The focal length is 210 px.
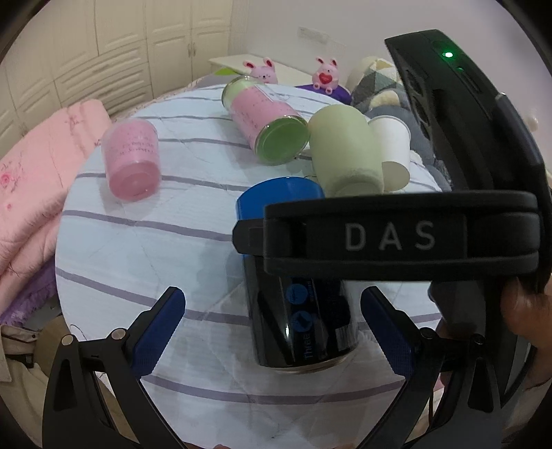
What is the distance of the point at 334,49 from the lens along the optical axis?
0.90 m

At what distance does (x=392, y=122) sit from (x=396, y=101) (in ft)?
2.09

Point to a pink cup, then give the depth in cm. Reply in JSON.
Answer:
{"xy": [132, 159], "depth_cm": 15.2}

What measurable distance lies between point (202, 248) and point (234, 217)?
0.134ft

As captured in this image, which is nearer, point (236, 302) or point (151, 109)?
point (236, 302)

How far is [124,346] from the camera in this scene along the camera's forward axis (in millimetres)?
56

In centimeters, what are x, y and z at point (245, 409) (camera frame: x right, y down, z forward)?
(-1.7, 12.4, 10.5)

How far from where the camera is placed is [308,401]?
112 mm

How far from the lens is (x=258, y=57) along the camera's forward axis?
1318 millimetres

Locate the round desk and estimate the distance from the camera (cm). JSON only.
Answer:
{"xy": [114, 248], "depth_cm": 15.4}

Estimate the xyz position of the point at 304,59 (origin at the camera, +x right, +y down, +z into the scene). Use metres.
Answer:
(0.220, -1.131, 1.093)

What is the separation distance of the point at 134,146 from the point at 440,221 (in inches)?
8.44

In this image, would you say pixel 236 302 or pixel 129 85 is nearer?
pixel 236 302

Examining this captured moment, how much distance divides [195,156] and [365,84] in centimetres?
92.8

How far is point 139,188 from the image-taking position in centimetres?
17.4

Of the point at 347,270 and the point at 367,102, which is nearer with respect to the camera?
the point at 347,270

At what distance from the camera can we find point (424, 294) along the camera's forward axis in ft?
0.55

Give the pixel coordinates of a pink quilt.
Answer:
(24,193)

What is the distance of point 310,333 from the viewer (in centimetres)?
9.0

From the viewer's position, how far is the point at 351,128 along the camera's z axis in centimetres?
18.9
